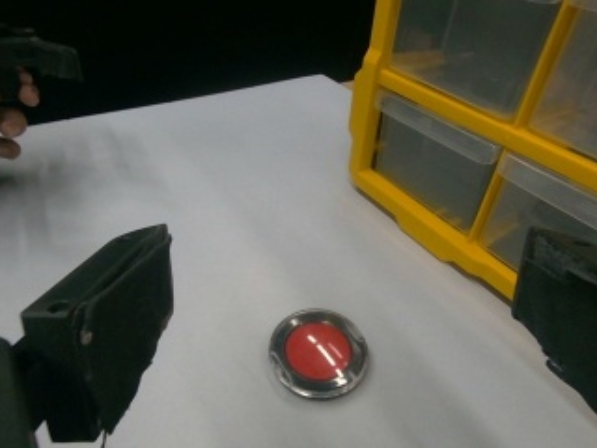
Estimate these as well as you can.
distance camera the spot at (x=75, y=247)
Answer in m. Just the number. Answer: 0.322
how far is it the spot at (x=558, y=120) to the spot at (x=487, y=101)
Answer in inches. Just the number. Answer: 1.8
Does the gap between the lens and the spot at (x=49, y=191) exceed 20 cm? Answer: yes
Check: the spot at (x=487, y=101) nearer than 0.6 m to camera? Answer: yes
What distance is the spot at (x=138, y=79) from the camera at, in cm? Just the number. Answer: 55.5
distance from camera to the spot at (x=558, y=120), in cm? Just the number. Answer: 23.1
